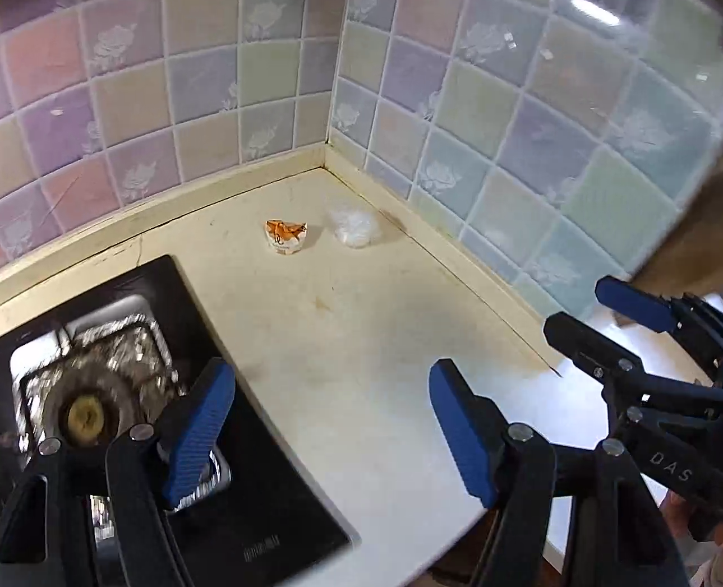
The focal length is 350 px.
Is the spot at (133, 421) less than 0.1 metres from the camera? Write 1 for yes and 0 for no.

0

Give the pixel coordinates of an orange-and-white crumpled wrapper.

(285, 237)

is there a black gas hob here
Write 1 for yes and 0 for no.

1

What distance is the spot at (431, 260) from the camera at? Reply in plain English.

It's 0.522 metres away.

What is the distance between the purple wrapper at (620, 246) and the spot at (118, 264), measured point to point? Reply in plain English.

There isn't a purple wrapper in this view.

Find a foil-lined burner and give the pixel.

(91, 398)

